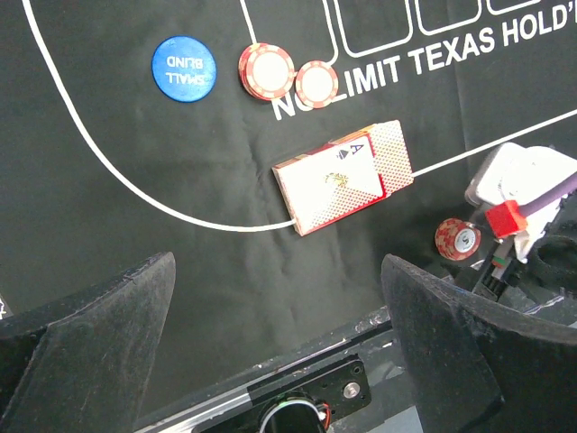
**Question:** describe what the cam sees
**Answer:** A gripper's view of a black No Limit Texas Hold'em mat with a blue small blind button, red and white chips, a boxed deck of cards, and some tape and other items at the right edge.

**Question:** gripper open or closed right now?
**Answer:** It's open.

**Question:** Distance from camera to the point at 407,307: does it exceed 30 cm? Yes or no?
**Answer:** no

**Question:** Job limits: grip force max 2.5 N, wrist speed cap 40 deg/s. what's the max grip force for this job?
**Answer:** 2.5 N

**Question:** Please report the distance between the lens and the blue small-blind button at 182,69. A rough figure will do.
**Answer:** Roughly 28 cm.

**Question:** Find the depth of the card deck at 343,176. A rough figure will do.
**Answer:** Estimated at 32 cm.

